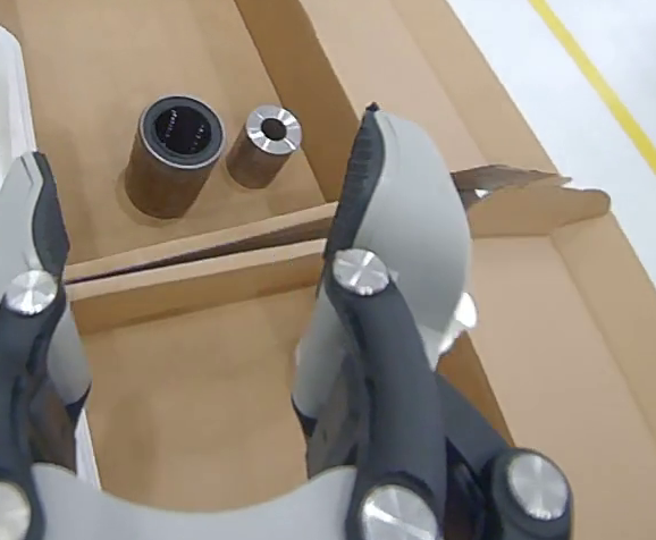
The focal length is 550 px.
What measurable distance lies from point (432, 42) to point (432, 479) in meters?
0.54

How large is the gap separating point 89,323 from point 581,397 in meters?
0.32

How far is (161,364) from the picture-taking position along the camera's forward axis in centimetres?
32.1

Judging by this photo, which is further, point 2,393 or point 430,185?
point 430,185

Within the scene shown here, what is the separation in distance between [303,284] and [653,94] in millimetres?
1989

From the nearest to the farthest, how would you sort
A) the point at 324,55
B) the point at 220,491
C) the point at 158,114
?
the point at 158,114 < the point at 220,491 < the point at 324,55

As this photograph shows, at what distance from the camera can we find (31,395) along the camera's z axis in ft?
0.24

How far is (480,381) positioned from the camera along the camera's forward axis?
33.6 centimetres

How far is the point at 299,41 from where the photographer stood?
38.2 centimetres

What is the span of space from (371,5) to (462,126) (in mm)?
143

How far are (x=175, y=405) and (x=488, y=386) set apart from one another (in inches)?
6.85

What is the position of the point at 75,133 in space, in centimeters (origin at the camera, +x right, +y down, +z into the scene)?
(-17.1, -8.8, 33.5)

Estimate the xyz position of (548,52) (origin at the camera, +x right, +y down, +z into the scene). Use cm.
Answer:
(68.6, -66.8, 171.7)

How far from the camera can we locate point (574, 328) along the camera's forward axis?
0.46m

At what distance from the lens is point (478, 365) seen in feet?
1.10

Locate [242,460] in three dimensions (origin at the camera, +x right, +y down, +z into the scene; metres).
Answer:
(-0.051, 0.106, 0.326)

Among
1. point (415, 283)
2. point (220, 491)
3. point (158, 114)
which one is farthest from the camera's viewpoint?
point (220, 491)

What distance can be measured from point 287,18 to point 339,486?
38.1cm

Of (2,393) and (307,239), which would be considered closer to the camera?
(2,393)

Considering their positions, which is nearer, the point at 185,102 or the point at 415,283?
the point at 415,283

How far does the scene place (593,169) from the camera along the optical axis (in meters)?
1.59

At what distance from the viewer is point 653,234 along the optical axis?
63.49 inches

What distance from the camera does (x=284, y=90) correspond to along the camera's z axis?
16.11 inches
